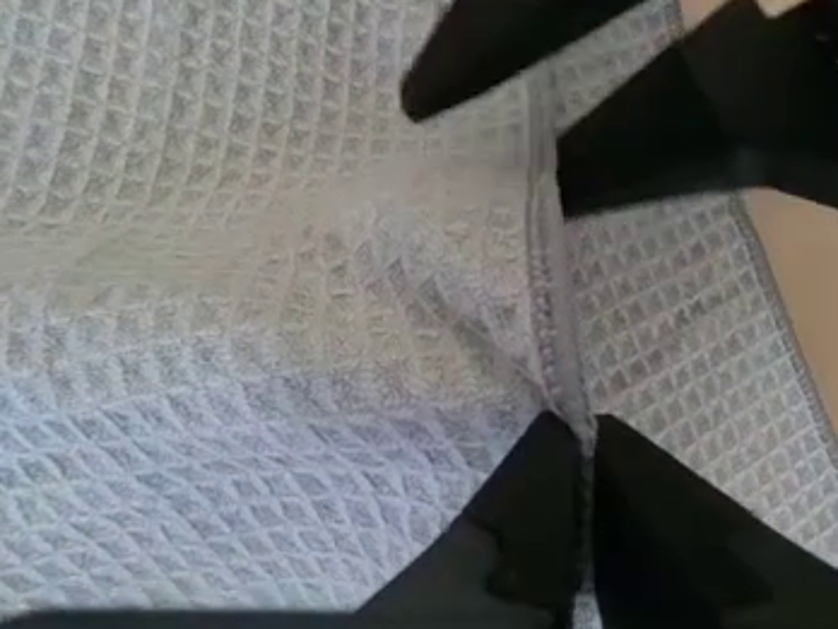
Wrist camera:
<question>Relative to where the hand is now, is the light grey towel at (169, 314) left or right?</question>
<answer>Left</answer>
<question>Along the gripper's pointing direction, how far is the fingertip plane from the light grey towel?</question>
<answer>Roughly 0.059 m</answer>
